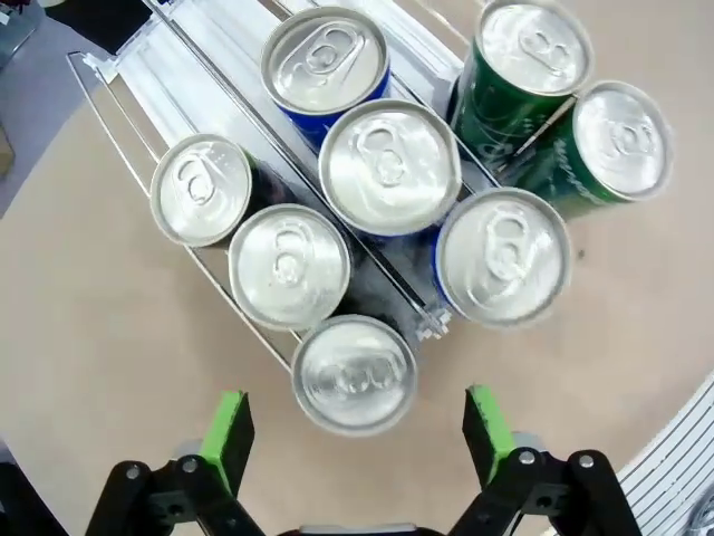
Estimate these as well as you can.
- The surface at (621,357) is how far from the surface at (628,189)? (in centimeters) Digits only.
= 19.9
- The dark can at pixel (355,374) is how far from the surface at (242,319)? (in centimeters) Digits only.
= 15.9
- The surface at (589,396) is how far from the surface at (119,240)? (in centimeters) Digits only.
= 41.0
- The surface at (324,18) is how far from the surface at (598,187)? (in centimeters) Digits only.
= 13.0
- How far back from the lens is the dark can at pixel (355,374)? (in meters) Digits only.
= 0.162
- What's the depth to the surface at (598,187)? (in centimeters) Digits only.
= 13.6
